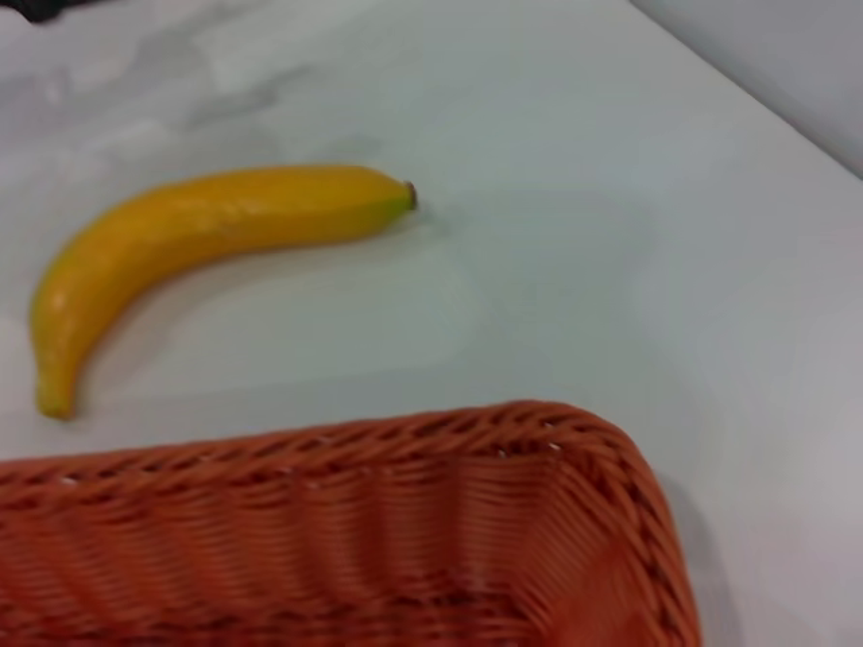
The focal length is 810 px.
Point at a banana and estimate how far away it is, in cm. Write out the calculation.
Position in the image: (204, 223)
Edge pixels: (34, 347), (340, 164)
Apparent span = sqrt((340 - 34)^2 + (347 - 164)^2) = 357 px
Actual span ≈ 15.3 cm
Depth = focal length * actual span / apparent span = 810 * 15.3 / 357 = 34.7 cm
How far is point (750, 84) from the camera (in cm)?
43.6
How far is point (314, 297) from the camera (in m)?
0.384
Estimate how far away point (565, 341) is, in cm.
36.2
